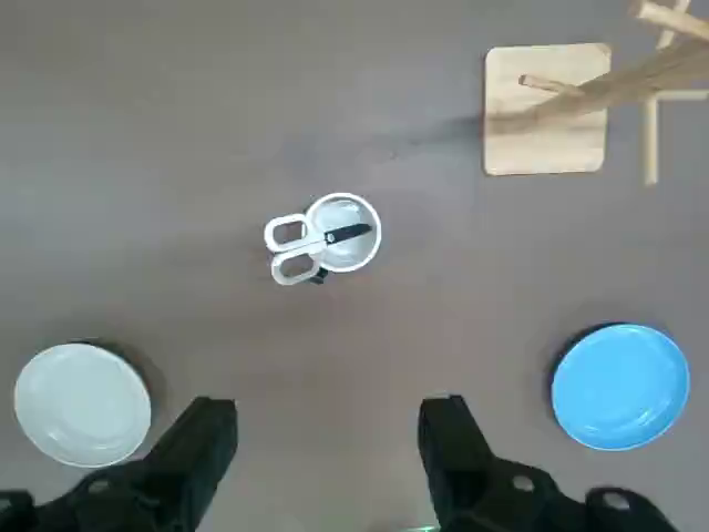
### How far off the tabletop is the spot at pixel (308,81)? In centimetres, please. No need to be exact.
0 centimetres.

